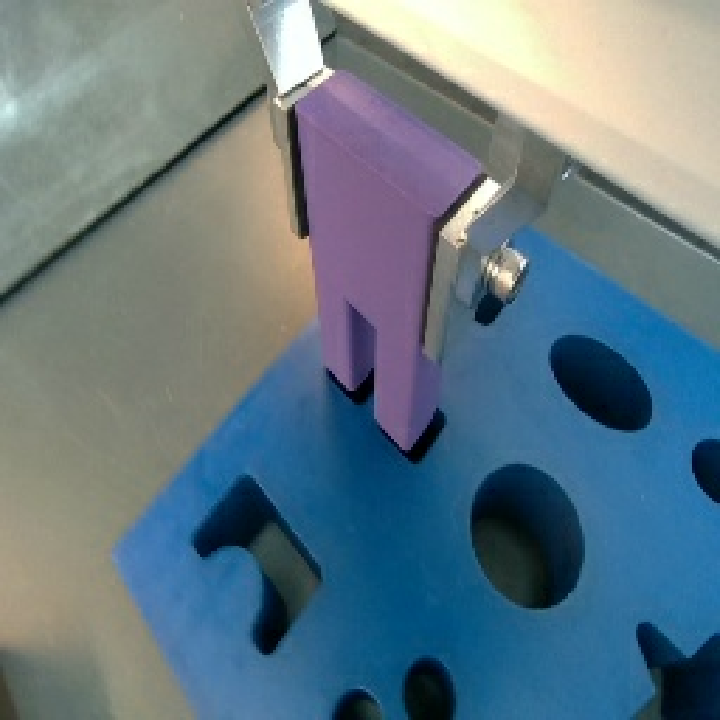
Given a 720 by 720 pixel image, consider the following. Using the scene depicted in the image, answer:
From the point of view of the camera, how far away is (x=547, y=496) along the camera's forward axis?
0.188 m

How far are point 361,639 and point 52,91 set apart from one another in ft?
1.196

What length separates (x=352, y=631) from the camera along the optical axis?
162 millimetres

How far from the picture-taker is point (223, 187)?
0.350 meters

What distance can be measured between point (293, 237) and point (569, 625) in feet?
0.808

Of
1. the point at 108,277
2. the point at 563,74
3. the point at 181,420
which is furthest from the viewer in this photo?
the point at 108,277

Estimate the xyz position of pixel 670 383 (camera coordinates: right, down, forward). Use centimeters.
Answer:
(14.2, 0.8, 19.3)

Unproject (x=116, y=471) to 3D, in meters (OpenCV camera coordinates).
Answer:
(-0.136, 0.048, 0.252)

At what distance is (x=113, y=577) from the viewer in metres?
0.227

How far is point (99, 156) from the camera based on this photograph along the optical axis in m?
0.341

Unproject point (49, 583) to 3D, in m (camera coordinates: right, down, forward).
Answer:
(-0.159, 0.088, 0.228)

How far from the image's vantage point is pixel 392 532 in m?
0.175

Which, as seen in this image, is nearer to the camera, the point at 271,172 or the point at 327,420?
the point at 327,420

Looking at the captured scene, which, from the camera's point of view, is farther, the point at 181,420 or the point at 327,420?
the point at 181,420

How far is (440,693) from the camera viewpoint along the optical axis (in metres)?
0.179

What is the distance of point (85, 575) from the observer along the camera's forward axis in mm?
228

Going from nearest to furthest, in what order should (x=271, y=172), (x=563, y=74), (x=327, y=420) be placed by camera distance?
(x=563, y=74)
(x=327, y=420)
(x=271, y=172)

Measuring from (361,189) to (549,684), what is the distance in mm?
139

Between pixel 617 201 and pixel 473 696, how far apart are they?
0.276 m

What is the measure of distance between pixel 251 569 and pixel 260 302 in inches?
6.10

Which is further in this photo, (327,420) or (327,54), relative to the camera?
(327,54)

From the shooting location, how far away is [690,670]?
171 mm

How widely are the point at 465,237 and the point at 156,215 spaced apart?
0.305 meters
